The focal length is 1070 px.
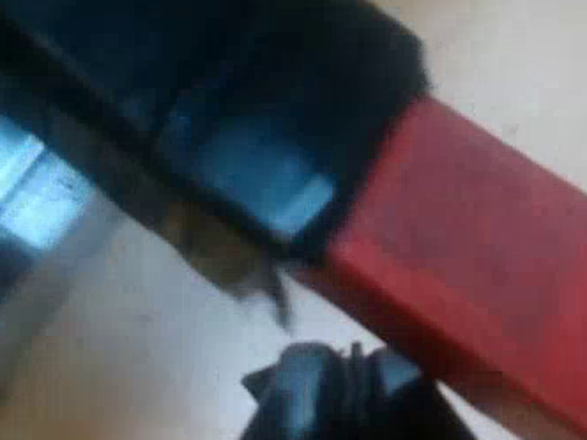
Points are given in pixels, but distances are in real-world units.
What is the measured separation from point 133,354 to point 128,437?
21 mm

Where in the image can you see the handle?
[181,57]

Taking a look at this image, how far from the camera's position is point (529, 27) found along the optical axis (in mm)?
289

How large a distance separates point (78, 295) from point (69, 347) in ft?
0.044

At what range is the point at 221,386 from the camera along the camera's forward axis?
0.282 meters

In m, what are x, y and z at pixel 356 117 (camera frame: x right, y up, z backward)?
(0.006, 0.010, -0.107)

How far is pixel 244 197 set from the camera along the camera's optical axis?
0.339ft

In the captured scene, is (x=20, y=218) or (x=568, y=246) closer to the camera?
(x=568, y=246)

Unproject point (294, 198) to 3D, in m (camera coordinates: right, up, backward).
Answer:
(0.000, 0.002, -0.104)

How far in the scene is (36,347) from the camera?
0.276 m

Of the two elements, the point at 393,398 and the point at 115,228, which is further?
the point at 115,228

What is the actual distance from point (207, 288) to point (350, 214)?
0.187m

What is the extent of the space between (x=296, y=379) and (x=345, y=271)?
0.038ft

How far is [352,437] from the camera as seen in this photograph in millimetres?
102

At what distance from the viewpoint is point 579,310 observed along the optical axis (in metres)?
0.104

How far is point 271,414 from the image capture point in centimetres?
9.8

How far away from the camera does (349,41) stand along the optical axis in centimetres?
10.9

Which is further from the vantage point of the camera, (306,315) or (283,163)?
(306,315)
